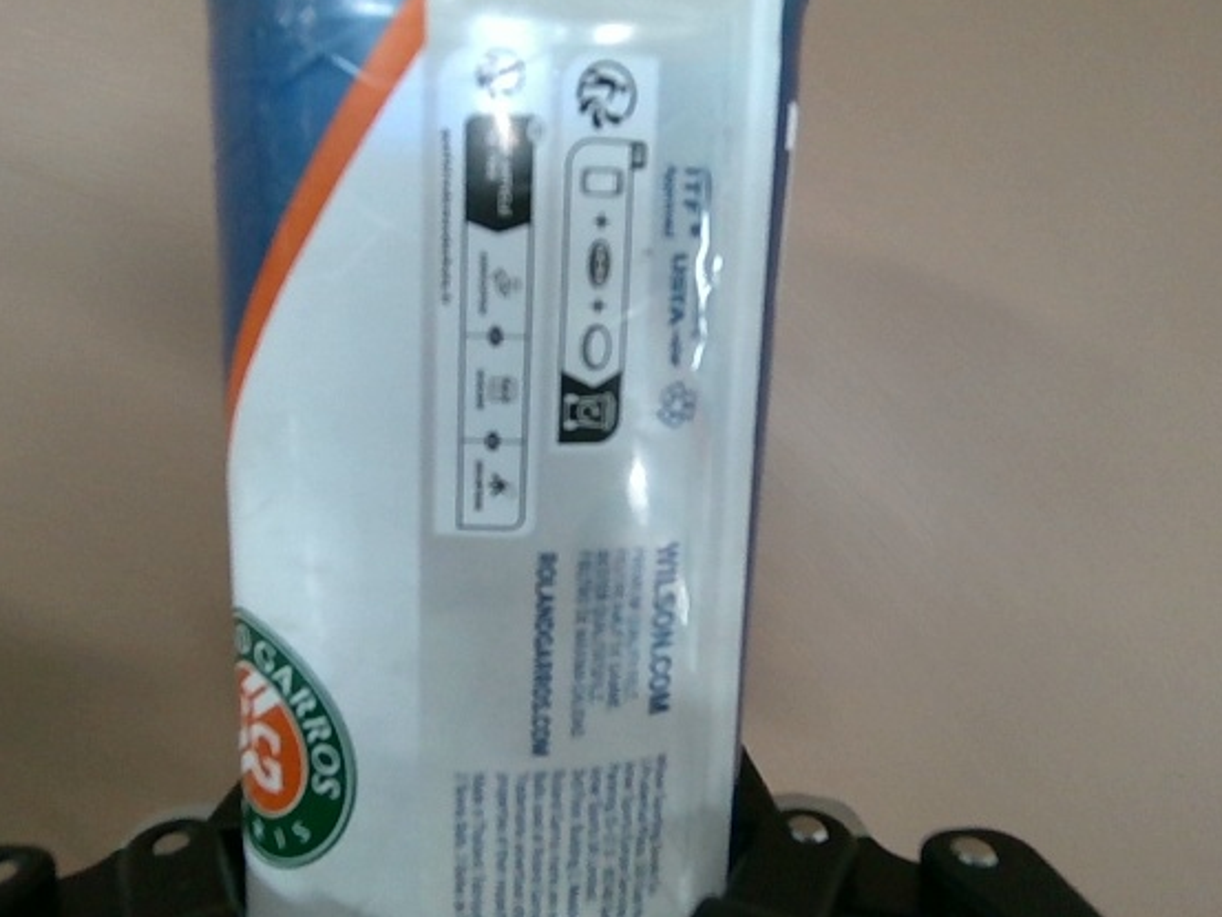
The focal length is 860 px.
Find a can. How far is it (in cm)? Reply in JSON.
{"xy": [504, 113], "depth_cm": 7.8}
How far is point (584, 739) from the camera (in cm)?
9.2
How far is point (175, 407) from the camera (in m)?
0.221
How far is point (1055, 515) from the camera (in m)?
0.213
